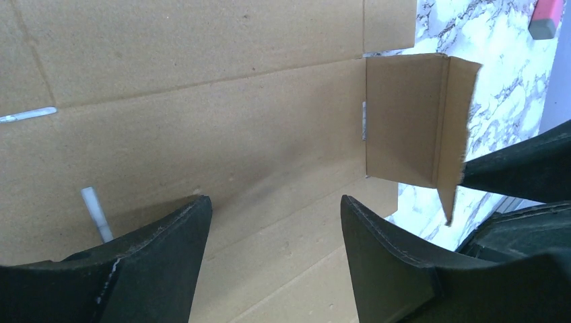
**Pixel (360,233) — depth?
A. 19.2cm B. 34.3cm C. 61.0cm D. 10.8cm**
D

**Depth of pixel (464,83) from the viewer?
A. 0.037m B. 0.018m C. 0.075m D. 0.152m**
D

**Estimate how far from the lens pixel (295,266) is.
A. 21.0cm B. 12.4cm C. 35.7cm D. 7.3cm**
A

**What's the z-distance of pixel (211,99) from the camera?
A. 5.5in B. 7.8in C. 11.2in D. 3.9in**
A

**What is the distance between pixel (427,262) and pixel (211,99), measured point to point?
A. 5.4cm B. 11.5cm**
B

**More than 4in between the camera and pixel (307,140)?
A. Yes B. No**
A

